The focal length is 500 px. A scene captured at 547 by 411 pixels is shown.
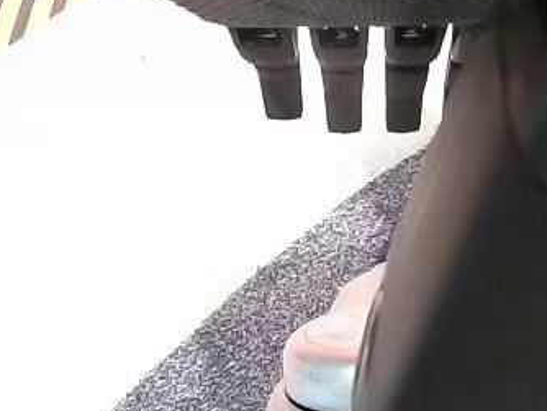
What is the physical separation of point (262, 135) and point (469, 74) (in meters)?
0.487

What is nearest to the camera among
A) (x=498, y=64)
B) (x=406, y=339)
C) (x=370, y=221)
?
(x=498, y=64)

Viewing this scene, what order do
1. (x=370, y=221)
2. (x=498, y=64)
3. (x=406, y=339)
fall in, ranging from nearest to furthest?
(x=498, y=64), (x=406, y=339), (x=370, y=221)

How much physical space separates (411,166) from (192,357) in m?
0.292

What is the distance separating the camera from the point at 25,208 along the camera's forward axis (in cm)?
60.0

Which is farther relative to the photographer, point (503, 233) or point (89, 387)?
point (89, 387)

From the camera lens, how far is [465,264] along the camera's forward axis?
0.059 m

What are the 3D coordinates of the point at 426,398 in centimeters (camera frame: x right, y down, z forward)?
(2.3, 2.9, 7.6)

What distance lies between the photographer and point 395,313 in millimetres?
77

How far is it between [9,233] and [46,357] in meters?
0.140

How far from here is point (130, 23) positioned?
597 millimetres

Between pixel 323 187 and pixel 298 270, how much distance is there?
8.8cm

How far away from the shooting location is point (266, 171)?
0.535 metres

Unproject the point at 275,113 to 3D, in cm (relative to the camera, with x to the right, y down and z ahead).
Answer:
(0.1, -3.3, 17.6)

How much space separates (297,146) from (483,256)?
1.566 feet

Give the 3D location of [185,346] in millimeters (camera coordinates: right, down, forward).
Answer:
(-83, 139, 535)

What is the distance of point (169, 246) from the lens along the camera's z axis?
0.553m

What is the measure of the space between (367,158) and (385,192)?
0.135 feet

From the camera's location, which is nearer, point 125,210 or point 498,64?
point 498,64

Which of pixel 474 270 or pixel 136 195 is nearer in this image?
pixel 474 270

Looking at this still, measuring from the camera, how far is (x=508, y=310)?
59 millimetres

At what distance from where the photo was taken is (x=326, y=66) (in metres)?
0.160

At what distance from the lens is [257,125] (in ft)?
1.782
